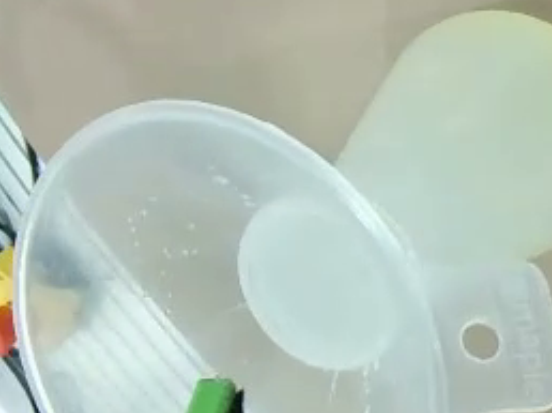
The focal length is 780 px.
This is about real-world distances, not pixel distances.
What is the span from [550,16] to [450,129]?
6.3cm

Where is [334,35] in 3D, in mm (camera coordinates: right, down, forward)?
(25, -78, 346)

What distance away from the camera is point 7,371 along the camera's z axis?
81.0cm

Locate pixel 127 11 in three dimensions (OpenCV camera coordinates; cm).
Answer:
(-8.2, -10.4, 40.7)

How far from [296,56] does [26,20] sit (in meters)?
0.192

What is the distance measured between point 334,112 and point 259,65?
45 millimetres

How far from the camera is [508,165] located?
0.309 metres

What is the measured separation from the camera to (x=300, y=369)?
0.626 ft

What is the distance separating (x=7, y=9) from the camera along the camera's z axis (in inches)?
18.06

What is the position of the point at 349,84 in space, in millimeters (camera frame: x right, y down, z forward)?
(33, -56, 351)

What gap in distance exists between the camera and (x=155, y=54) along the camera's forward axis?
15.97 inches

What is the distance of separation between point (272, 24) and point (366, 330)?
21.6 cm

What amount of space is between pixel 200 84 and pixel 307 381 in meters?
0.236

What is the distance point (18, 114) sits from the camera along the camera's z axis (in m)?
0.481

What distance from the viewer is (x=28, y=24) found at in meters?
0.452

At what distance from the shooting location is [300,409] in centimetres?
19.2

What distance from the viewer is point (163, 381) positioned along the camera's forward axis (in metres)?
0.201
